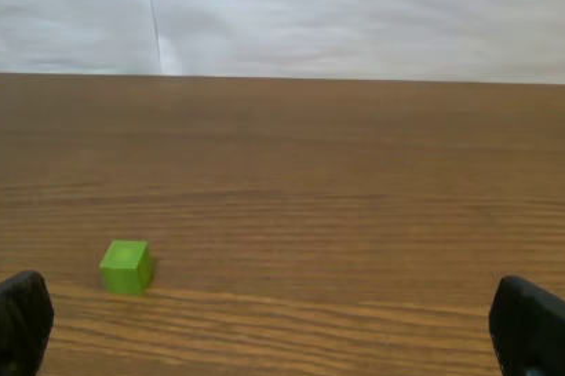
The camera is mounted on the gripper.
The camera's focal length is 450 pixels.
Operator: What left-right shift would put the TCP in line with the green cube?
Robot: 9.9 centimeters left
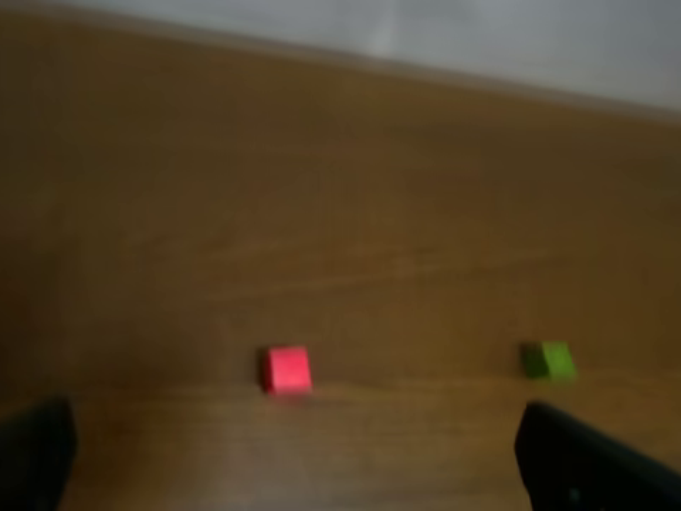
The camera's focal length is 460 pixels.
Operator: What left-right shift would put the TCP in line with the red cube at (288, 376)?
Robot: 1.3 centimeters left
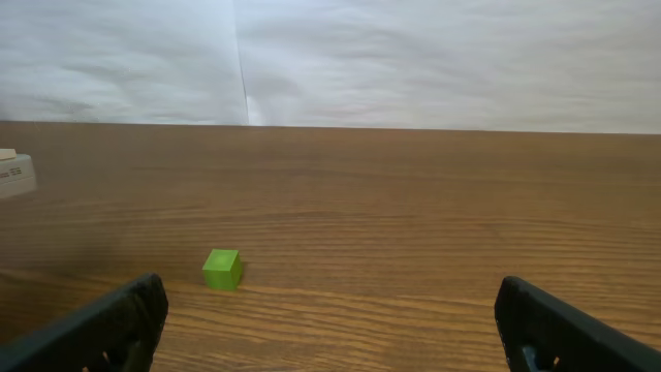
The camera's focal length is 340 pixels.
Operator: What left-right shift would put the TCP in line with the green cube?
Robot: 9.8 centimeters left
